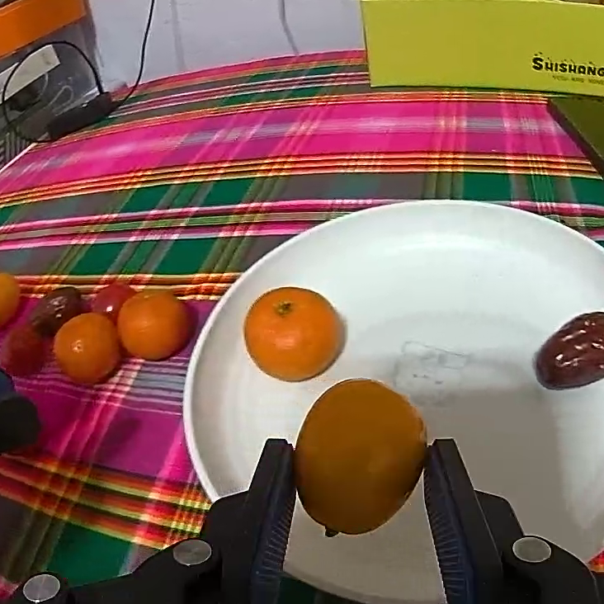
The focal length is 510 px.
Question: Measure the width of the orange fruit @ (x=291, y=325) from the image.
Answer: 40 millimeters

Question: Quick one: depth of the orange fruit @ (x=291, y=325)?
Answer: About 199 millimeters from the camera.

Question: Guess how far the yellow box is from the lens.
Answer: Depth: 396 millimeters.

